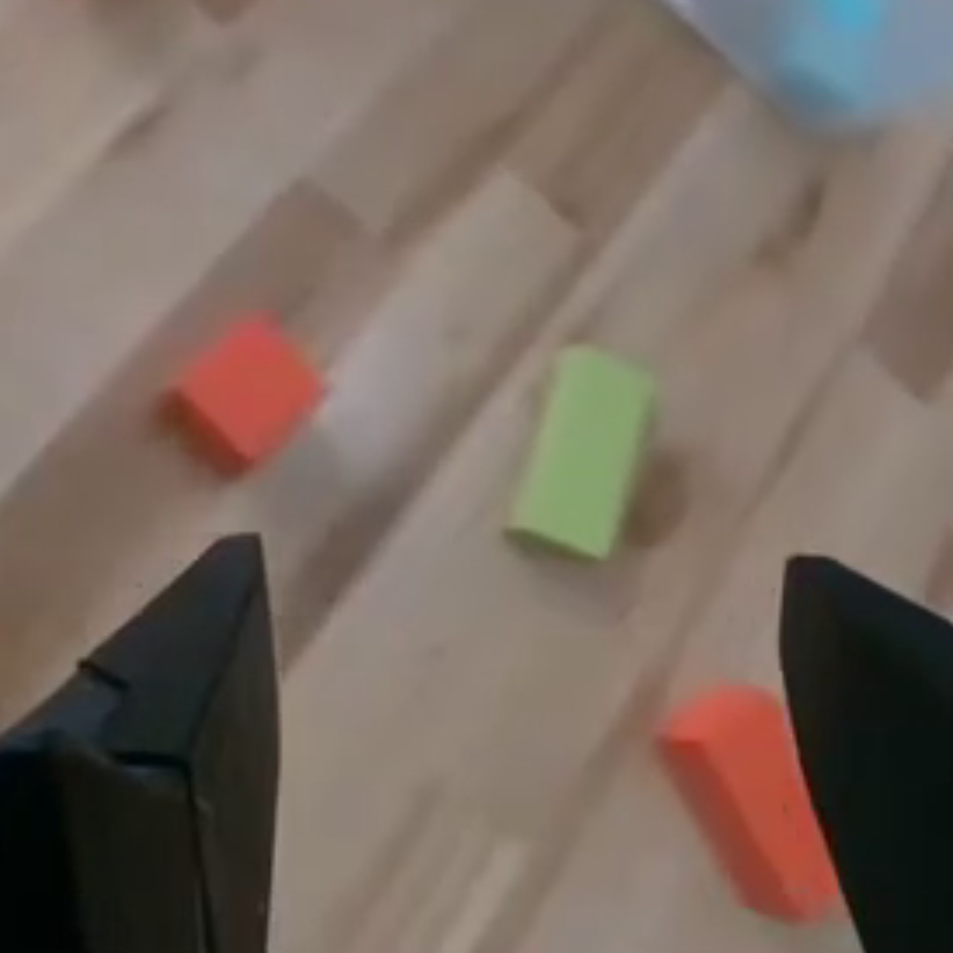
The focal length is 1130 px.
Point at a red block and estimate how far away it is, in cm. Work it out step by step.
Pixel: (252, 387)
Opposite edges: (199, 441), (293, 348)
Apparent size = √((293 - 199)² + (441 - 348)²) = 132 px
True size ≈ 3.4 cm
Distance = focal length · true size / apparent size = 1130 · 3.4 / 132 = 29.1 cm
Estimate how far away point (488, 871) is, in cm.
31.8
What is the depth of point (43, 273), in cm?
30.5
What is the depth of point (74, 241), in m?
0.310
